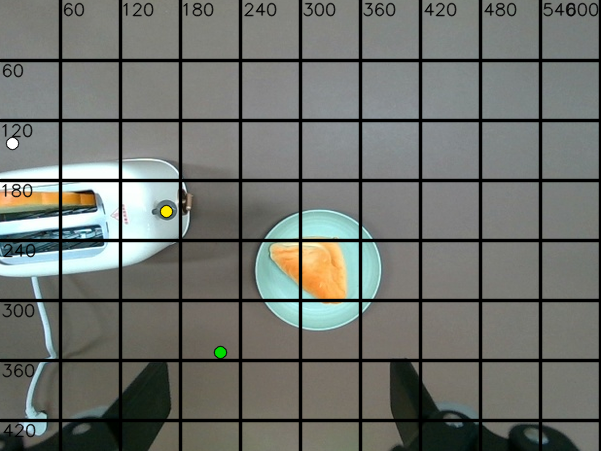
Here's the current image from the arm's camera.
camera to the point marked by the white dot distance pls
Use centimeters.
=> The depth is 58.4 cm.
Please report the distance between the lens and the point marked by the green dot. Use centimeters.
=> About 64.2 cm.
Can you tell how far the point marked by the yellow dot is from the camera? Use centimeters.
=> Roughly 45.2 cm from the viewpoint.
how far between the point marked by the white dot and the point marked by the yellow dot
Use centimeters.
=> Looks like 33.4 cm.
